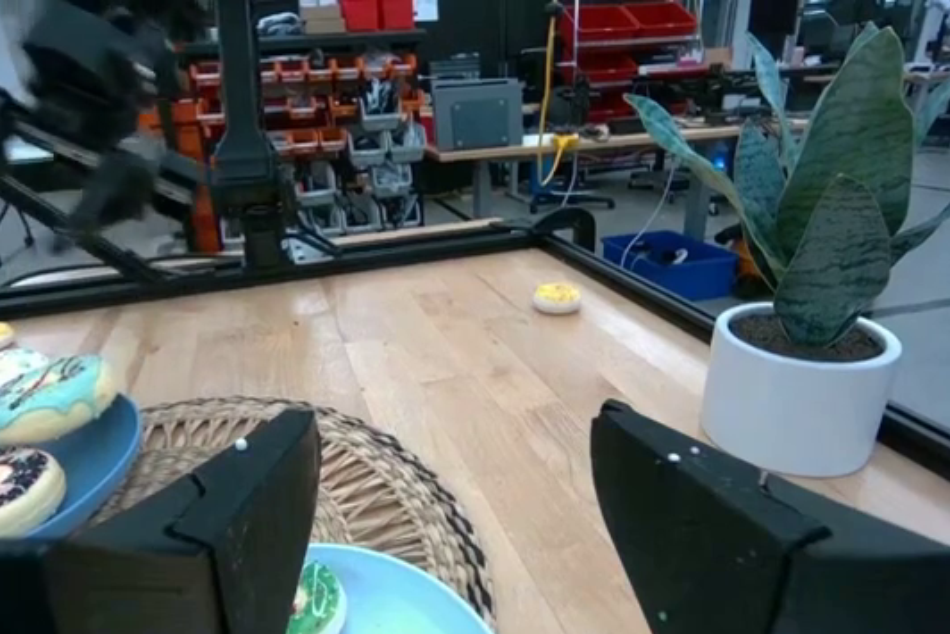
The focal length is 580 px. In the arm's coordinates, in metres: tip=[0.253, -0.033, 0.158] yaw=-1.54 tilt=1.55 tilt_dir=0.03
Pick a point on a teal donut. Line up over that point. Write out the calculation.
Teal donut: at (49, 397)
Spot straight below the gripper: below the picture
Error right in the picture ~ -0.235 m
Error up in the picture ~ 0.216 m
Picture right, in the arm's axes = (cos(yaw), sin(yaw)) = (cos(-1.54), sin(-1.54)) = (0.031, -1.000)
Picture up, in the arm's axes = (-sin(yaw), cos(yaw)) = (1.000, 0.031)
Move = error right * picture right + error up * picture up = -0.235 * (0.031, -1.000) + 0.216 * (1.000, 0.031) = (0.209, 0.242) m
Target = tip + move = (0.253, -0.033) + (0.209, 0.242) = (0.462, 0.209) m
Distance to move = sqrt(0.209**2 + 0.242**2) = 0.320 m
Lined up before moving (within 0.02 m)? 0.320 >= 0.02, so no
